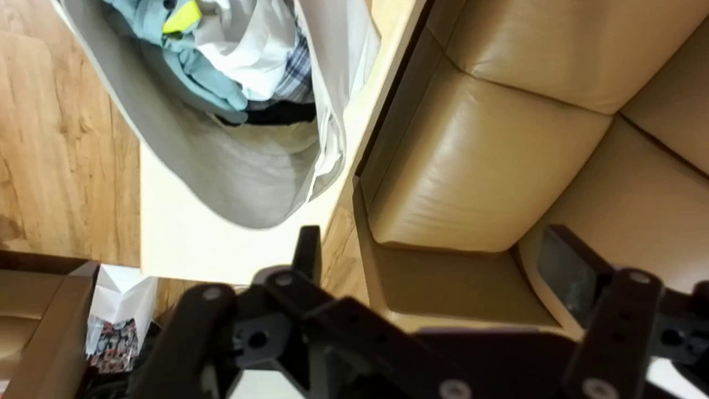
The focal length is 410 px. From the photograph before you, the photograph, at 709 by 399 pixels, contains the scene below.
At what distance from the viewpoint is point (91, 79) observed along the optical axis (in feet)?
4.221

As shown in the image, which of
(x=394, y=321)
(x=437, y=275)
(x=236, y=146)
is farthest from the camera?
(x=437, y=275)

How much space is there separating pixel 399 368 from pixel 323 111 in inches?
18.32

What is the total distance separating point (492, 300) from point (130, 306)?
1.496m

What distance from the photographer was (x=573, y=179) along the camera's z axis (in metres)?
1.214

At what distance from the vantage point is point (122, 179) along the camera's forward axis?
60.03 inches

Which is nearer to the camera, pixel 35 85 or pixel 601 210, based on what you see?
pixel 601 210

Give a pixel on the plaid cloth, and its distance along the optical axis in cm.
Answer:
[299,72], 64.4 cm

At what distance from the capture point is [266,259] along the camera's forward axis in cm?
123.3

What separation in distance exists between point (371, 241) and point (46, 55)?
1.138 m

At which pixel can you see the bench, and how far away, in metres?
(194,243), 1.149 metres

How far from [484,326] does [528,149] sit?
0.506 m

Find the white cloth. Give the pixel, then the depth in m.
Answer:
(248,50), 0.476 m

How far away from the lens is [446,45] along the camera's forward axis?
1018 mm

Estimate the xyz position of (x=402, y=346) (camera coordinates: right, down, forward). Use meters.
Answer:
(0.009, 0.029, 0.082)

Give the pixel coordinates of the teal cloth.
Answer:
[202, 72]

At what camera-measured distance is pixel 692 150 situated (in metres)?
0.954

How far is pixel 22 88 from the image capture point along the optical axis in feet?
4.201

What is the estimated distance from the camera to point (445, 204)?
3.874 feet

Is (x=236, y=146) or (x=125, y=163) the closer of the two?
(x=236, y=146)

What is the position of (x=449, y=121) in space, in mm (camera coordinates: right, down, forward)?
(233, -199, 1020)
